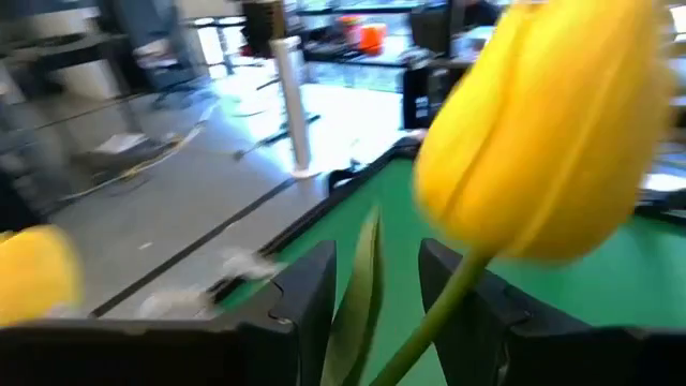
[INFO] closer: point [558, 149] or point [271, 18]: Point [558, 149]
[INFO] point-to-point distance point [79, 257]–point [558, 149]: 2.60 metres
[INFO] point [263, 202] camera distance: 2.41 metres
[INFO] estimated 3D distance, point [271, 18] to point [578, 116]: 2.58 metres
[INFO] point [522, 31] distance from viewpoint: 0.07 metres
[INFO] point [79, 257] depth estimate: 2.05 metres
[INFO] farther from lens, point [368, 57] or point [578, 116]: Point [368, 57]
[INFO] Distance (point [522, 31], point [263, 202]): 2.42 metres
